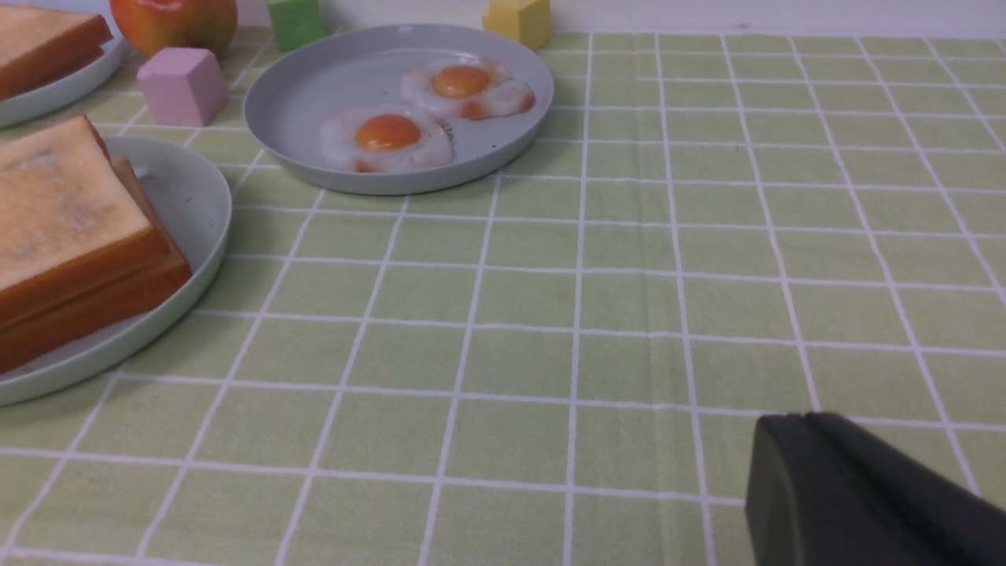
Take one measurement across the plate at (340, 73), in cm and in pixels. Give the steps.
Real size ≈ 18.2 cm
Edges: (244, 116), (551, 103)
Size in pixels = √((551 - 244)² + (116 - 103)²) = 307 px
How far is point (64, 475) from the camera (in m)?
0.268
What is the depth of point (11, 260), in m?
0.290
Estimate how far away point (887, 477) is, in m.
0.090
